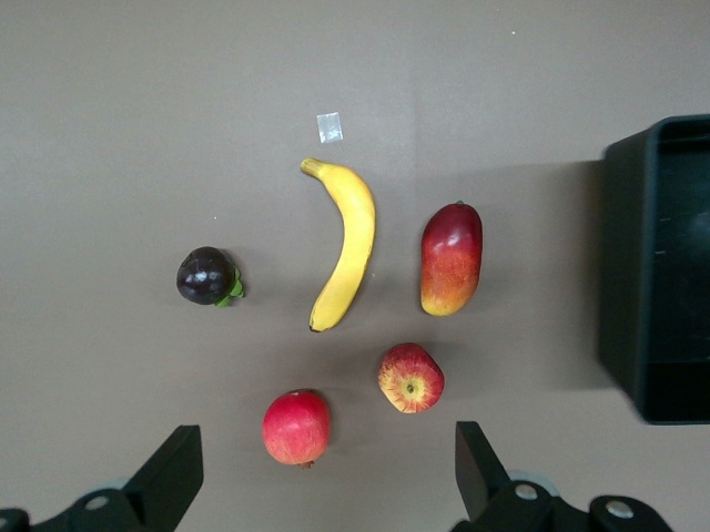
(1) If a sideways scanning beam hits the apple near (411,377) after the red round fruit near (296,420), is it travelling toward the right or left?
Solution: right
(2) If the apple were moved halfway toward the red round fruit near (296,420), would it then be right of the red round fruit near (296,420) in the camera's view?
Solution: yes
